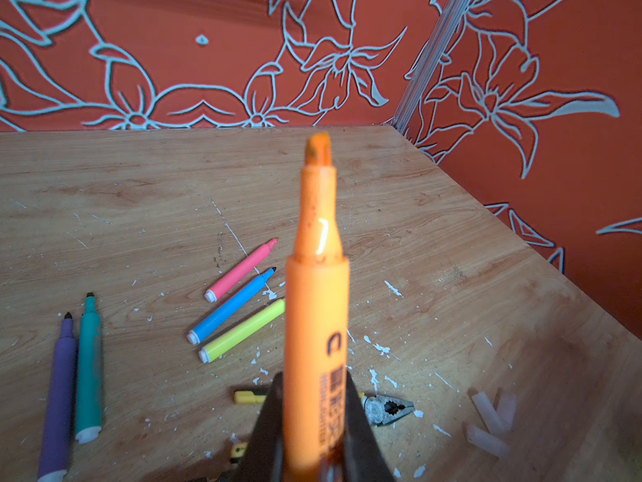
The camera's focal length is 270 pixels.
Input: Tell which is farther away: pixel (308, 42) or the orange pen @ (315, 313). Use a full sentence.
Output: Of pixel (308, 42) and the orange pen @ (315, 313), the one farther from the camera is pixel (308, 42).
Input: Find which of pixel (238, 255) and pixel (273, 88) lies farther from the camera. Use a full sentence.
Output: Of pixel (238, 255) and pixel (273, 88), the one with the larger depth is pixel (273, 88).
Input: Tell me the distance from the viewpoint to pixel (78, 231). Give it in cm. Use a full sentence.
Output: Pixel (78, 231) has a depth from the camera of 30.1 cm.
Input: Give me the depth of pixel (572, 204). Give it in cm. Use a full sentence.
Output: Looking through the camera, pixel (572, 204) is about 57.8 cm away.
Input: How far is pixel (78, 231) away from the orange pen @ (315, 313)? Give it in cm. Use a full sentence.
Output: The estimated distance from the orange pen @ (315, 313) to pixel (78, 231) is 37.5 cm.
